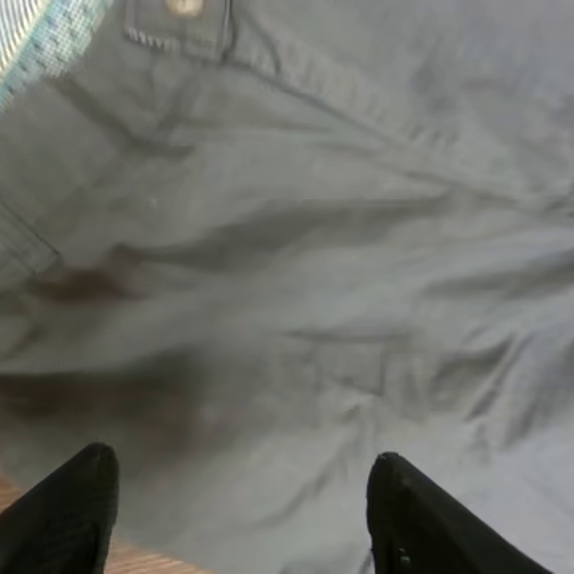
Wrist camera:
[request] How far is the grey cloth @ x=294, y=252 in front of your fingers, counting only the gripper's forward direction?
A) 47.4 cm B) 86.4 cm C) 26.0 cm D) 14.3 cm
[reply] D
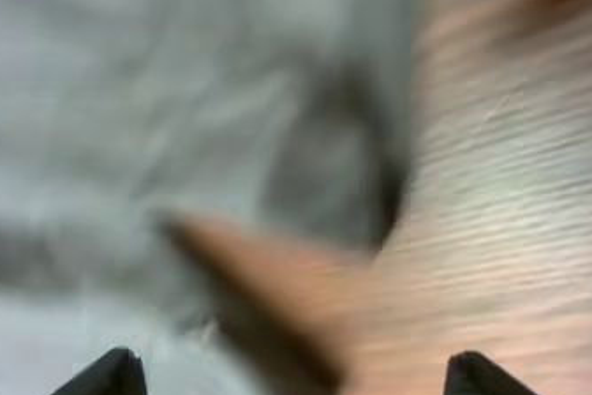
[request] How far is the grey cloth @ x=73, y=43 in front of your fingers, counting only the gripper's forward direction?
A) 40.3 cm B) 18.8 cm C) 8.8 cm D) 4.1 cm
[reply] C
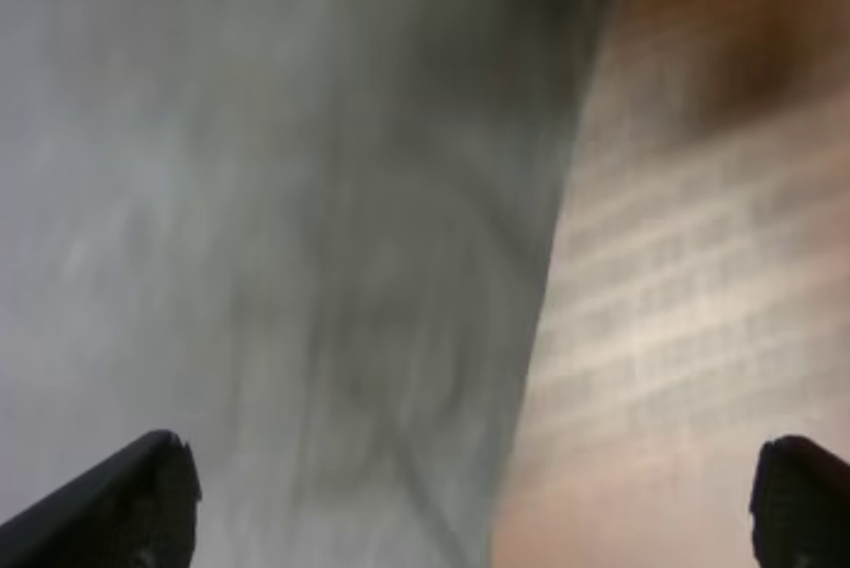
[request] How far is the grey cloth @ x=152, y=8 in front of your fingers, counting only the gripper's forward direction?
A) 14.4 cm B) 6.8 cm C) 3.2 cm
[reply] B
